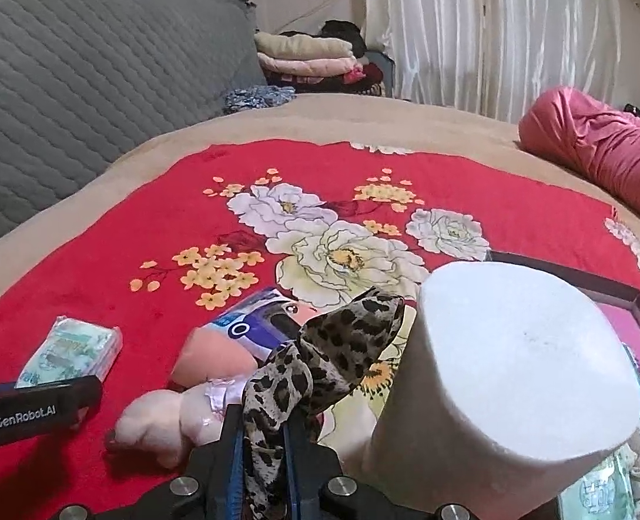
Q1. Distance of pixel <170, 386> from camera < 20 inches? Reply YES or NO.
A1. YES

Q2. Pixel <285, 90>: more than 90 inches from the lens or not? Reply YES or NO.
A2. NO

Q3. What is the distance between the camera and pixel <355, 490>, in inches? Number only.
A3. 2.8

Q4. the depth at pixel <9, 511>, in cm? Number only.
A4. 11.2

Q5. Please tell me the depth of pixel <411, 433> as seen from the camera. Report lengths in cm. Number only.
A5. 10.5

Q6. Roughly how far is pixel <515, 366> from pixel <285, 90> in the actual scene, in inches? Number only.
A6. 65.3

